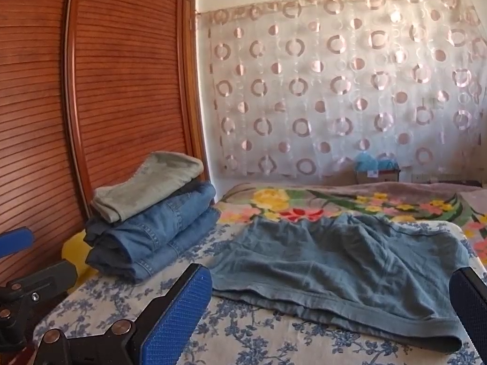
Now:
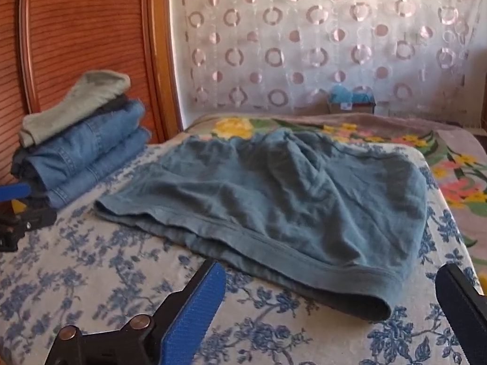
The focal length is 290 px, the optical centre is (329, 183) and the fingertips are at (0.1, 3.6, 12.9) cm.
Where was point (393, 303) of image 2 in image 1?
[463, 339]
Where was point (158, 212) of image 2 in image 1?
[260, 288]
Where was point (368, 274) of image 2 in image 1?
[443, 322]
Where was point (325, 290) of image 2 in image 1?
[416, 336]
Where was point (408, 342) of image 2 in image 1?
[473, 362]
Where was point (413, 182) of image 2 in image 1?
[459, 255]
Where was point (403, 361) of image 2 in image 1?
out of view
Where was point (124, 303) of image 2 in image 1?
[254, 363]
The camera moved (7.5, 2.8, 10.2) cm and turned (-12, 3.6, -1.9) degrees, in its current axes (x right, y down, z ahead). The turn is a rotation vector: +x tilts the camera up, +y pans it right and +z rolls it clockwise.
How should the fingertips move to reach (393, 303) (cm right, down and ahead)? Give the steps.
Match in image 1: (463, 339)
Lens distortion: too large to triangulate
Depth ≈ 18.6 cm
Right of the camera ≈ 4.4 cm
Down from the camera ≈ 8.3 cm
From the fingertips = (right, down, depth) − fingertips = (4.4, 8.3, 18.6) − (0.1, 3.6, 12.9) = (4.3, 4.7, 5.7) cm
If I closed now, would that point be between the fingertips? no
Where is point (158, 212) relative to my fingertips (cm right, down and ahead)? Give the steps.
Match in image 1: (260, 288)
Lens distortion: too large to triangulate
Depth ≈ 29.5 cm
Right of the camera ≈ -20.0 cm
Down from the camera ≈ 3.4 cm
From the fingertips = (right, down, depth) − fingertips = (-20.0, 3.4, 29.5) − (0.1, 3.6, 12.9) = (-20.1, -0.2, 16.6) cm
If I closed now, would that point be between the fingertips? no
